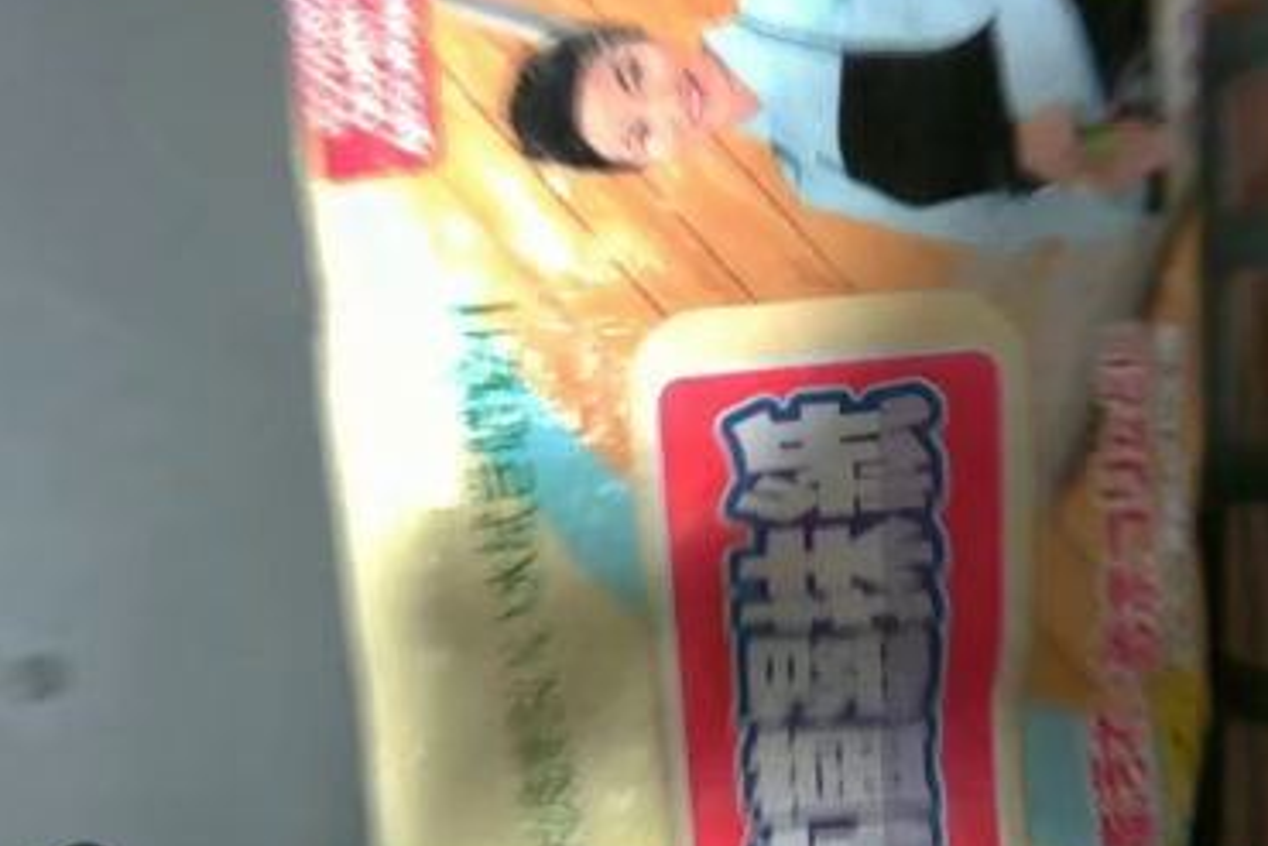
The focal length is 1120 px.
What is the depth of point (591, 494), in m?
0.134
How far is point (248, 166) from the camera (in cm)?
14.8
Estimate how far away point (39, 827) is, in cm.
15.2
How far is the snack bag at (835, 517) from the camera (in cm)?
14.7
